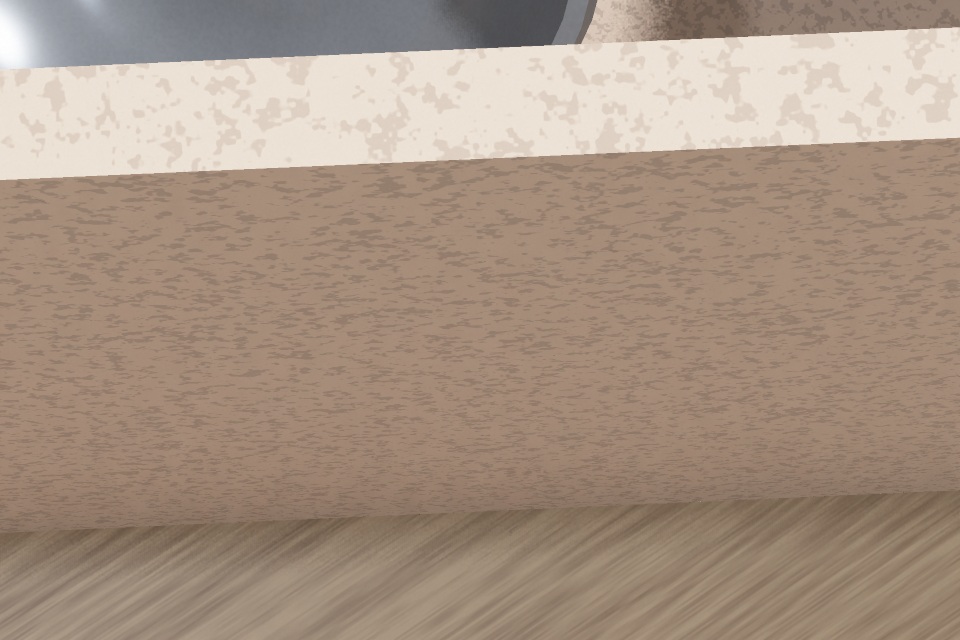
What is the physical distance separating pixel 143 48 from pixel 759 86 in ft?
0.666

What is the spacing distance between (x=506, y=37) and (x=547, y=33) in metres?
0.013

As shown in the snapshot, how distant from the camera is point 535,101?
0.682ft

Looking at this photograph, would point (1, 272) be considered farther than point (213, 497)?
No

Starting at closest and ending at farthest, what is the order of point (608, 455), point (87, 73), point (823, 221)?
1. point (87, 73)
2. point (823, 221)
3. point (608, 455)

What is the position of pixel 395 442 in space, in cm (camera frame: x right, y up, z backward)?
(-1.3, -1.8, -34.7)

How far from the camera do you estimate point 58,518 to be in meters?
0.407

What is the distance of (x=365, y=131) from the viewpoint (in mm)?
208

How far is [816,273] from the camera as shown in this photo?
0.835 ft

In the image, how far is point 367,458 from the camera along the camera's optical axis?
1.181 feet

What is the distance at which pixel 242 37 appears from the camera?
1.268 feet

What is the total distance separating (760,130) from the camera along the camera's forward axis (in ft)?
0.680

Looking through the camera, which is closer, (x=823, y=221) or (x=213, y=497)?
(x=823, y=221)

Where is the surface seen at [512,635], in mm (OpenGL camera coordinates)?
(6, -56, -416)

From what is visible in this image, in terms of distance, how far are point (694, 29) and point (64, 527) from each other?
14.8cm

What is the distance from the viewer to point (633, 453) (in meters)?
0.366

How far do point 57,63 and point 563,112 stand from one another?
20.2 centimetres

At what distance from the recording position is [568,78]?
0.208 meters

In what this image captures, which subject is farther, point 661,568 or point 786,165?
point 661,568

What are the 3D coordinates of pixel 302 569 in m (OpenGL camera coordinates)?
(-0.032, -0.045, -0.419)

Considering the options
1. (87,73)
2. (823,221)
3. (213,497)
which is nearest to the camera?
(87,73)

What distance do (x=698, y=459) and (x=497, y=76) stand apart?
17.5 centimetres

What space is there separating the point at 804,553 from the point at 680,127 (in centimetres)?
22.4
